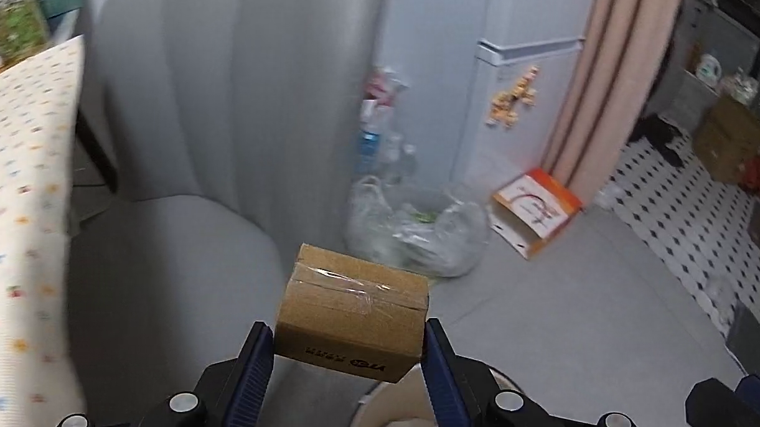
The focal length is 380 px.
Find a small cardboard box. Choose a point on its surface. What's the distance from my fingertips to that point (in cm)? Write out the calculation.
Where the fingertips would meet: pixel (343, 333), depth ≈ 13.1 cm
Small cardboard box: pixel (349, 314), depth ≈ 11.4 cm
Ahead = object depth - fingertip depth = 11.4 - 13.1 = -1.7 cm
Right of the fingertips ≈ 0.2 cm
Down from the fingertips ≈ -1.0 cm
Distance = √(ahead² + right² + down²) = √((-1.7)² + 0.2² + (-1.0)²) = 2.0 cm
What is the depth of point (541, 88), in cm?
88.2
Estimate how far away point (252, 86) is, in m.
0.431
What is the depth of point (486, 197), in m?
1.105
